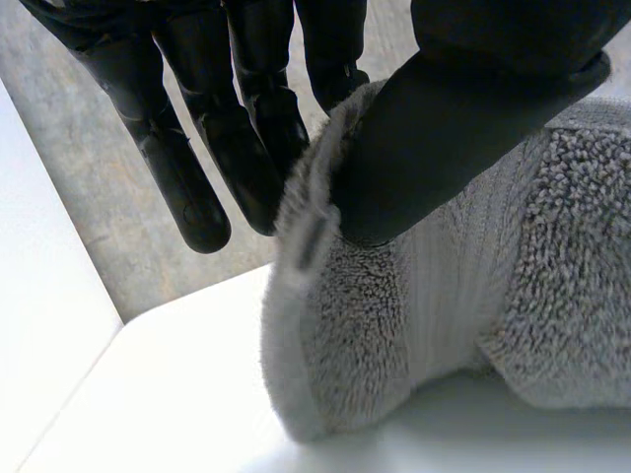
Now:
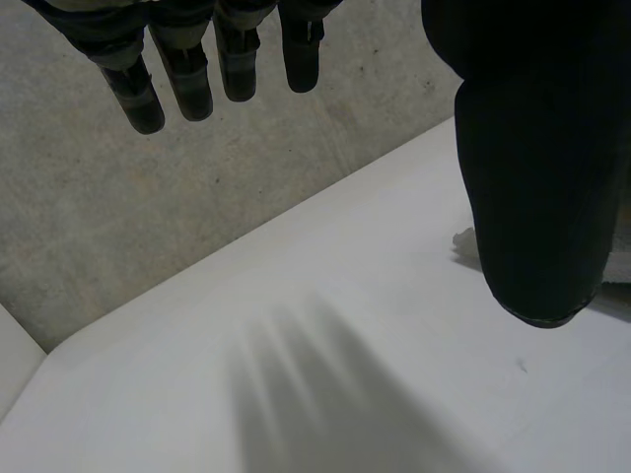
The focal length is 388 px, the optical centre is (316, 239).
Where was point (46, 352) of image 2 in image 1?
[124, 322]
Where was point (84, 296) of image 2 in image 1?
[165, 276]
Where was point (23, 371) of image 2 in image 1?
[105, 334]
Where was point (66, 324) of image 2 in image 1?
[144, 300]
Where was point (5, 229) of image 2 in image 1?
[113, 203]
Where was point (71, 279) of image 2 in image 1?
[157, 258]
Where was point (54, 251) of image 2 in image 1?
[148, 230]
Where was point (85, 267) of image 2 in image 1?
[171, 250]
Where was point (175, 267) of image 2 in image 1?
[251, 264]
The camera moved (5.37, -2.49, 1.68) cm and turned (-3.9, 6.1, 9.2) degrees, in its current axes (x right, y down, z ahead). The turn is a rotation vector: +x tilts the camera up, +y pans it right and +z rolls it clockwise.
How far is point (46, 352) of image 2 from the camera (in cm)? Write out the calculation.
In image 1: (124, 322)
Lens distortion: small
Without the rotation = (124, 322) rotated by (3.9, -6.1, -9.2) degrees = (88, 333)
Parallax in x = 88 - 46 = 42 px
Pixels from centre = 88 - 316 = -228 px
Depth = (focal length * move right - pixels from centre * move ahead) / parallax = (388 * 5.37 - (-228) * 1.68) / 42 = (2083.56 - (-383.04)) / 42 = 2466.6 / 42 = 58.7 cm
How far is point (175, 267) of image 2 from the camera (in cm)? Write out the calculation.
In image 1: (251, 264)
Lens distortion: small
Without the rotation = (251, 264) rotated by (3.9, -6.1, -9.2) degrees = (211, 252)
Parallax in x = 211 - 175 = 36 px
Pixels from centre = 211 - 316 = -105 px
Depth = (focal length * move right - pixels from centre * move ahead) / parallax = (388 * 5.37 - (-105) * 1.68) / 36 = (2083.56 - (-176.4)) / 36 = 2259.96 / 36 = 62.8 cm
